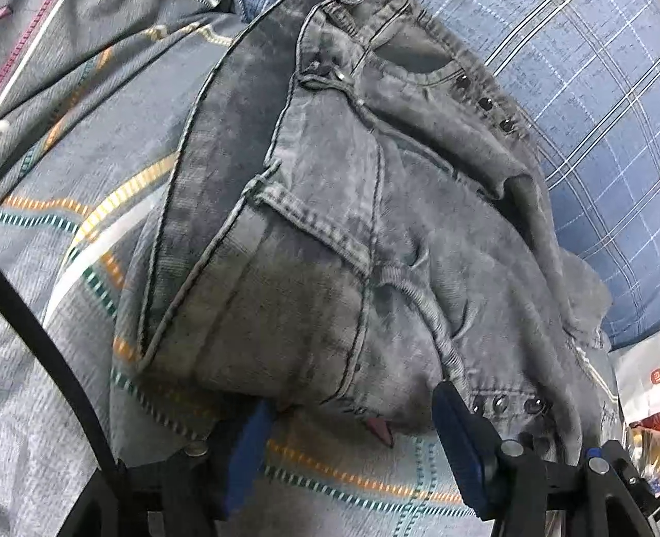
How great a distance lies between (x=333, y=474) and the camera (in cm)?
10.8

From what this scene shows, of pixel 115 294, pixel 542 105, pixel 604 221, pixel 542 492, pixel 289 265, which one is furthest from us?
pixel 604 221

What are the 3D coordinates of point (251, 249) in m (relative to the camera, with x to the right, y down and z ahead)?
(-0.028, -0.007, 0.111)

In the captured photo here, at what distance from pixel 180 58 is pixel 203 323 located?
0.577 feet

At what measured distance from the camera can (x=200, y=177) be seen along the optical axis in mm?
117

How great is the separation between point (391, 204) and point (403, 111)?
0.074m

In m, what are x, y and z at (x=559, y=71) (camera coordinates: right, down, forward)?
(0.236, -0.224, 0.222)

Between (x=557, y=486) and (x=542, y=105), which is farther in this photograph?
(x=542, y=105)

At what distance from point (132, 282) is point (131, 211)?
1.04 inches

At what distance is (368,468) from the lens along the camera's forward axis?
0.112 m

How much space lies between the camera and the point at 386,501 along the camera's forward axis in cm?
10.9

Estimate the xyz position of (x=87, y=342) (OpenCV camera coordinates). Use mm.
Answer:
(-77, 20, 76)

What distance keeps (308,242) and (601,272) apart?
491 millimetres

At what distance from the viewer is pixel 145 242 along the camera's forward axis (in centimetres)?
9.8

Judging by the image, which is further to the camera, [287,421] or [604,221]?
[604,221]

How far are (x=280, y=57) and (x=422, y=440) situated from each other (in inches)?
8.92

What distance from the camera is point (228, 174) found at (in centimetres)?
12.6

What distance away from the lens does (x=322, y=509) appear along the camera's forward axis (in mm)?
98

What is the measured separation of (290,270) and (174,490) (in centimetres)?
8.4

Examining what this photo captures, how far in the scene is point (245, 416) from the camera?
0.289 feet

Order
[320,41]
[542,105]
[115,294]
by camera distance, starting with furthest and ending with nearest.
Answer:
[542,105], [320,41], [115,294]

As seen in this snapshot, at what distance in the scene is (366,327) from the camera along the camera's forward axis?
12.5 cm

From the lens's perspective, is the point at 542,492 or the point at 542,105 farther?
the point at 542,105
